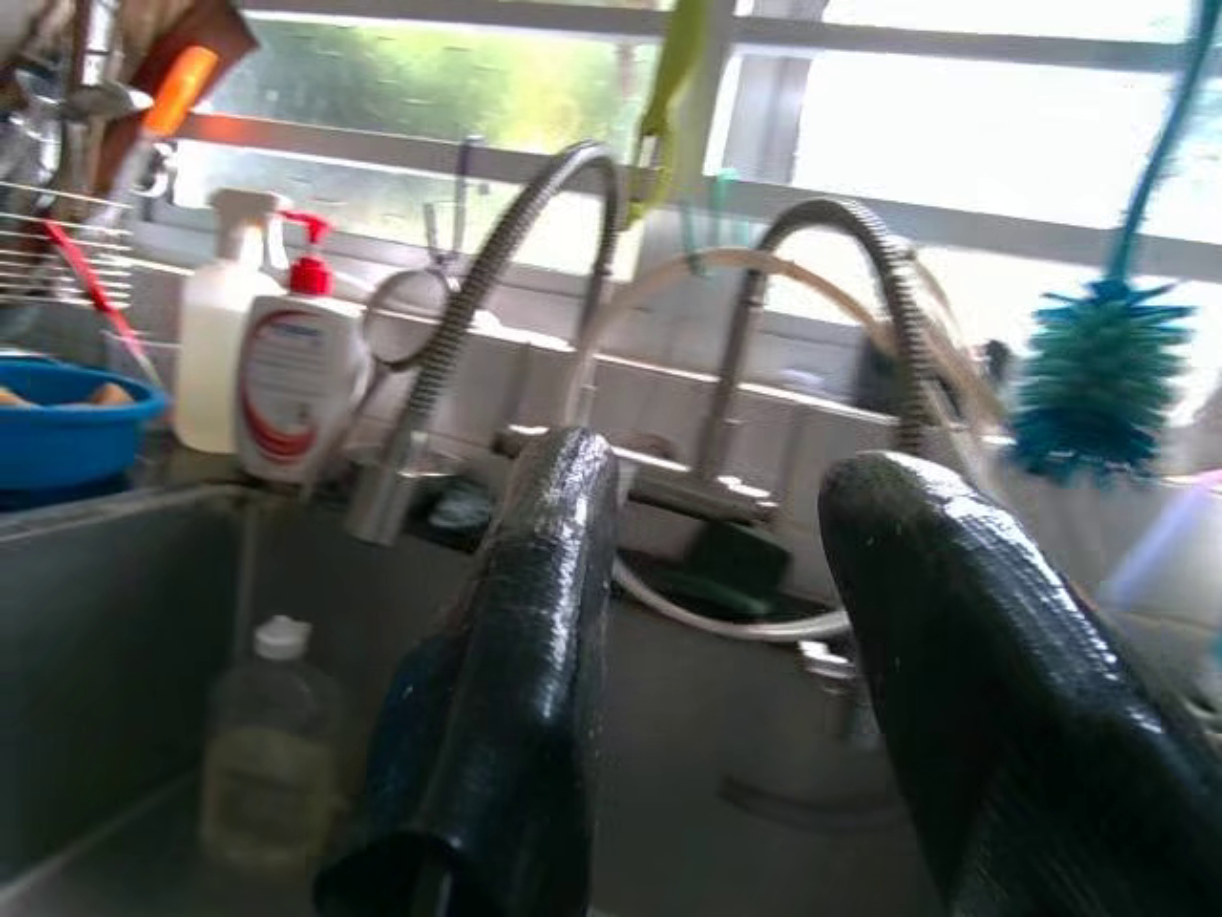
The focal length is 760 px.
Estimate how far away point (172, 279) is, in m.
0.64
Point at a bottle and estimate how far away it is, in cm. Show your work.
Position in the image: (270, 763)
Endpoints: (211, 740), (335, 747)
Size in pixels = √((335 − 211)² + (747 − 740)²) = 124 px
Physical size ≈ 7.8 cm
Distance from the camera = focal length × physical size ÷ size in pixels = 760 × 7.8 ÷ 124 = 47.8 cm
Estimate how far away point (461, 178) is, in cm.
58.7
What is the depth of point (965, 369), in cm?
35.4
